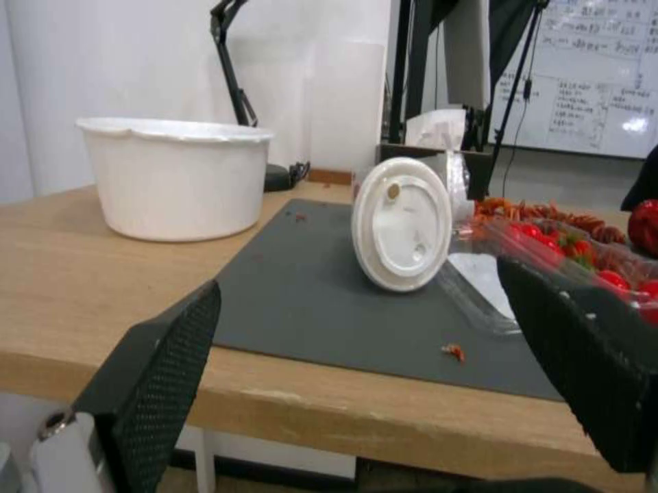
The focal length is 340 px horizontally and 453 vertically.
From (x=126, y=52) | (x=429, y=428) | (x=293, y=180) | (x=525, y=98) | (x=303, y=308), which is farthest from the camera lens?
(x=525, y=98)

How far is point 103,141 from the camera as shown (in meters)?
0.335

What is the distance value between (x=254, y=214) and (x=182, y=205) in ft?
0.333

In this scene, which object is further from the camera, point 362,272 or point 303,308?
point 362,272

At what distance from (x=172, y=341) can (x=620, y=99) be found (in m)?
3.002

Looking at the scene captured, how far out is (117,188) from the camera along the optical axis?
0.352 m

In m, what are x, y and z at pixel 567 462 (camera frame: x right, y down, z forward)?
(0.122, 0.082, 0.168)

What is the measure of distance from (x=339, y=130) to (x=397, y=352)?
0.577m

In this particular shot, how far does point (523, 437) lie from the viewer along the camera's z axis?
17.2 centimetres

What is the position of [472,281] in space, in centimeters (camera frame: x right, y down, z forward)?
(14.4, 2.4, 33.0)

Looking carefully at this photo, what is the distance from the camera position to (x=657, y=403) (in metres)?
0.066

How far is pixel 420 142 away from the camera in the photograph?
2.361 ft

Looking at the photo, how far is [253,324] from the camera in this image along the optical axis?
0.245 metres

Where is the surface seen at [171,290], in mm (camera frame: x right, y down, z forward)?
(-133, 27, 283)

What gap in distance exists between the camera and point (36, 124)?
33.90 inches

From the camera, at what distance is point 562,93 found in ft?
7.291

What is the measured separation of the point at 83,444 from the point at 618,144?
306.6 centimetres

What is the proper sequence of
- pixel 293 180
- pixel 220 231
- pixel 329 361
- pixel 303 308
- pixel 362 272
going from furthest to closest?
pixel 293 180, pixel 220 231, pixel 362 272, pixel 303 308, pixel 329 361

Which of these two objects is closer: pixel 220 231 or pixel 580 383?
pixel 580 383

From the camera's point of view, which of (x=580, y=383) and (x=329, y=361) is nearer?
(x=580, y=383)

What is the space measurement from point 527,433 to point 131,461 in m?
0.183

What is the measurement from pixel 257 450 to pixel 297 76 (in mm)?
826

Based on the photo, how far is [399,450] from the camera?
179 millimetres
